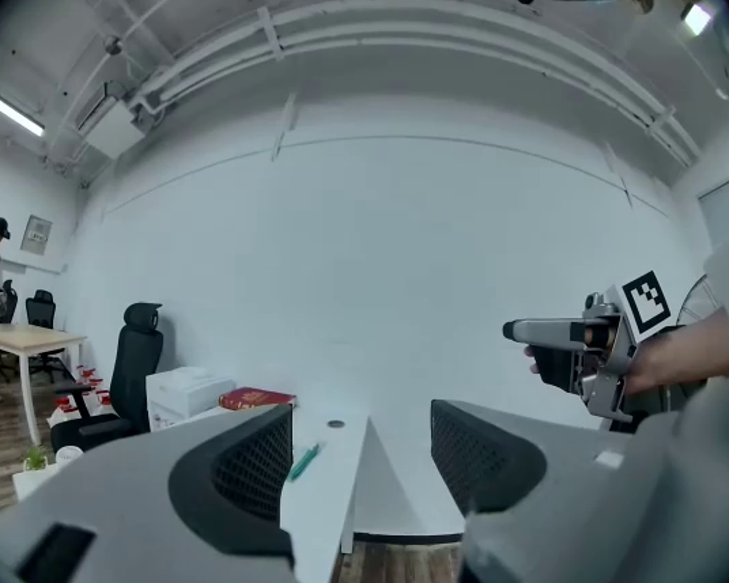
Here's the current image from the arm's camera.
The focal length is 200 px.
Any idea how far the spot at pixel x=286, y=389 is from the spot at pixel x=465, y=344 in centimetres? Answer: 80.6 cm
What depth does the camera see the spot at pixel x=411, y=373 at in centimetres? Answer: 79.6 cm
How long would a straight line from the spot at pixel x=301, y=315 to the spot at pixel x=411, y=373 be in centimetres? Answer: 53.1 cm
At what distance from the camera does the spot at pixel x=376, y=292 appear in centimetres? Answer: 86.6 cm
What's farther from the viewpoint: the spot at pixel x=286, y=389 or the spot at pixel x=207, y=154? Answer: The spot at pixel x=207, y=154
